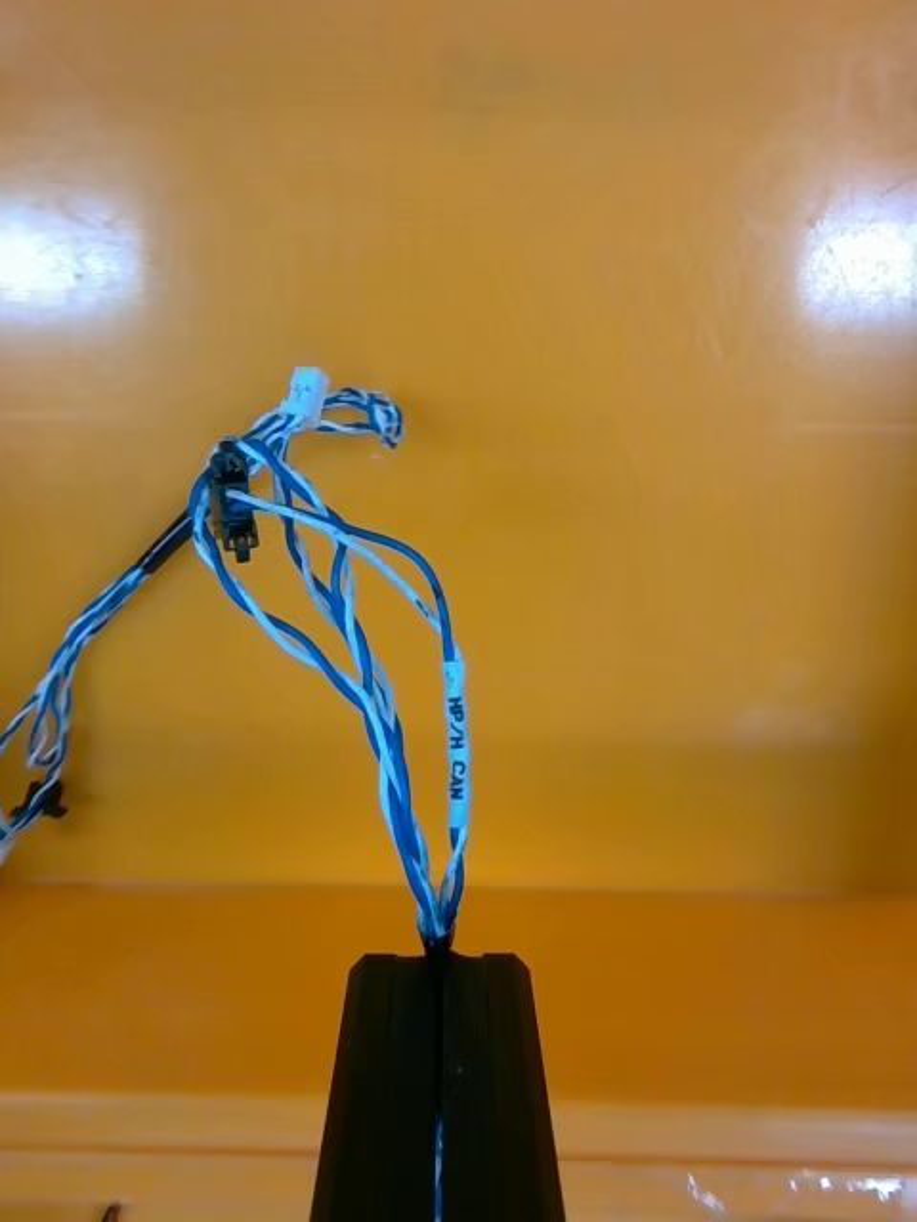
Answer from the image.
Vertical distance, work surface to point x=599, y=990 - 3 cm
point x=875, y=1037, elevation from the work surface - 5 cm
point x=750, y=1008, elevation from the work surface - 4 cm
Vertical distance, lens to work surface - 19 cm
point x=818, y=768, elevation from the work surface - 0 cm
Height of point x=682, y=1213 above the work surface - 7 cm
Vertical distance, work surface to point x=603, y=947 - 2 cm
